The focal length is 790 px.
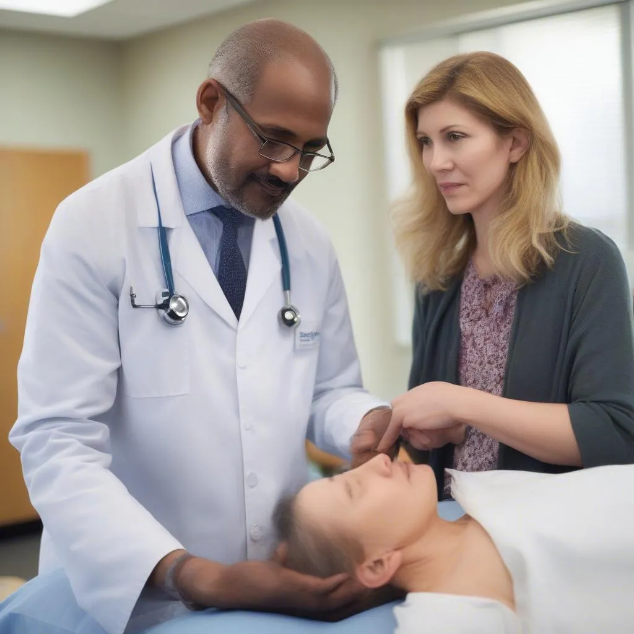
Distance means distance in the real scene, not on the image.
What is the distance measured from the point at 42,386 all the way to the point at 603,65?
10.1 ft

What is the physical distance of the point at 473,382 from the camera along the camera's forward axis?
62.6 inches

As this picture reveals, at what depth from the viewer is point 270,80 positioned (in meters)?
1.38

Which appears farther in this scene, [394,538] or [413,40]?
[413,40]

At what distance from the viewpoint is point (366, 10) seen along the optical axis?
14.2 feet

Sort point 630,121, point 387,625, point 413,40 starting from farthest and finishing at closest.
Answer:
point 413,40
point 630,121
point 387,625

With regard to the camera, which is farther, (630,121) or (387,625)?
(630,121)

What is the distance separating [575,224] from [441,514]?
2.06 ft

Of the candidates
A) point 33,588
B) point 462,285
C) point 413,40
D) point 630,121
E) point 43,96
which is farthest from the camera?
point 43,96

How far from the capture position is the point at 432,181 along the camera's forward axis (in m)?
1.75

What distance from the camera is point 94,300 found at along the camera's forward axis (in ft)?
4.48

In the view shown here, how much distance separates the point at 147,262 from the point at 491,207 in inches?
28.3

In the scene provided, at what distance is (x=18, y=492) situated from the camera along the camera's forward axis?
4.69 meters

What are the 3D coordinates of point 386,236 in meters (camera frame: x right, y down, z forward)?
(0.40, -0.46, 4.51)

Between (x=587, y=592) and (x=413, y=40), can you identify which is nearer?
(x=587, y=592)

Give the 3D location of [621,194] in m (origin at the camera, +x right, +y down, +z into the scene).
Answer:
(1.38, -0.55, 3.56)

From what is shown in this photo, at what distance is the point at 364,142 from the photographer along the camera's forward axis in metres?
4.45

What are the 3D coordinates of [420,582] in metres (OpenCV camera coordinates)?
(0.16, 0.41, 1.20)

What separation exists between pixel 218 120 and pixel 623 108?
102 inches

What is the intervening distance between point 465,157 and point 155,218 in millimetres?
618

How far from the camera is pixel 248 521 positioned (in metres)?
1.45

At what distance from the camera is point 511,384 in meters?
1.50

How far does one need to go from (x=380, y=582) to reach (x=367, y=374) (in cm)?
350
